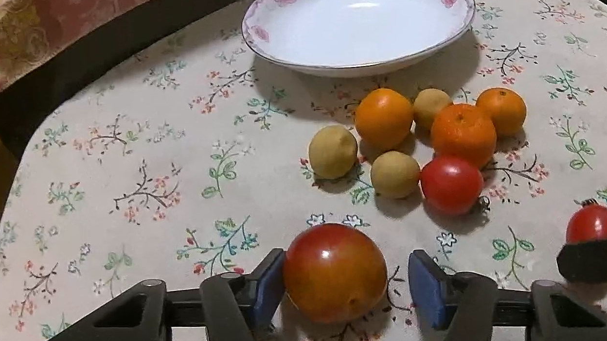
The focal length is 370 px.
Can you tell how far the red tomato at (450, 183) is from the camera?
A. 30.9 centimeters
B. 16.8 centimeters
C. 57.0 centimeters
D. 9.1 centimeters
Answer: B.
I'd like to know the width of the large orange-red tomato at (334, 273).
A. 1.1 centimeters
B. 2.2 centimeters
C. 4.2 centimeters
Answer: C.
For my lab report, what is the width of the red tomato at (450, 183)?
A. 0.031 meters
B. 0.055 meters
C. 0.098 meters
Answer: A.
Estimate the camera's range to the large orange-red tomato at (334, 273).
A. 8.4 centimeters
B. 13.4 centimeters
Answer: B.
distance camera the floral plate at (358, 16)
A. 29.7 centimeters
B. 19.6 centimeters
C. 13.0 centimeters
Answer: A.
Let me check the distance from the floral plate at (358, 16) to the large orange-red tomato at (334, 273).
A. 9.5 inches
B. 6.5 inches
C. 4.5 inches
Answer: A.
